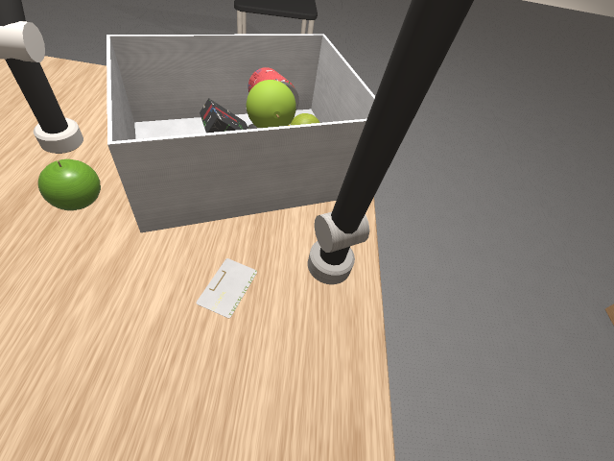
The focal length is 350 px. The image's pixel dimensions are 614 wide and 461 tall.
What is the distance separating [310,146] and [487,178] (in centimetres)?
169.2

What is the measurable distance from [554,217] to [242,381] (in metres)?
1.902

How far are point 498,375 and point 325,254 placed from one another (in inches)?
41.11

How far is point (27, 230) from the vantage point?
52.2 centimetres

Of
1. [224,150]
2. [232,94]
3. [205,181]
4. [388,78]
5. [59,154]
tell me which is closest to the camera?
[388,78]

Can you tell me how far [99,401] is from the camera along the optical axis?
1.292 feet

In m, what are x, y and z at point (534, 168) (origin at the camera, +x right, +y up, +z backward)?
(1.323, 0.359, -2.013)

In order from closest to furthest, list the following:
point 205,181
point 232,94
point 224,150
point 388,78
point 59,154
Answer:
point 388,78, point 224,150, point 205,181, point 59,154, point 232,94

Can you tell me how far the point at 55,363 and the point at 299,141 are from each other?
1.380 feet

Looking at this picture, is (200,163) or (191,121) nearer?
(200,163)

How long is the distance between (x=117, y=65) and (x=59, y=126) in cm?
14.6

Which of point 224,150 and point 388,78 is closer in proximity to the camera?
point 388,78

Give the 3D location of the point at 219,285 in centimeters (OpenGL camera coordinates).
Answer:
(-12.8, -8.0, -50.5)

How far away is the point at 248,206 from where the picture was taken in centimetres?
58.2

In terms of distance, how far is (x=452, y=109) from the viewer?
7.633 ft

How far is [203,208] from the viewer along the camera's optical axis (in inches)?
21.72

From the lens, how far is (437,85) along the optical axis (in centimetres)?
251.3

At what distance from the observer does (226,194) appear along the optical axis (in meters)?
0.544

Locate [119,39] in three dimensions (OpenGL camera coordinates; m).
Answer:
(-0.320, 0.325, -0.592)

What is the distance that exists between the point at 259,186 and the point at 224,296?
17.9 centimetres

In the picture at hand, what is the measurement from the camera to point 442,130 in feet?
7.029

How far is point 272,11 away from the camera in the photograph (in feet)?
5.893

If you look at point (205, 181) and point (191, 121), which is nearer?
point (205, 181)
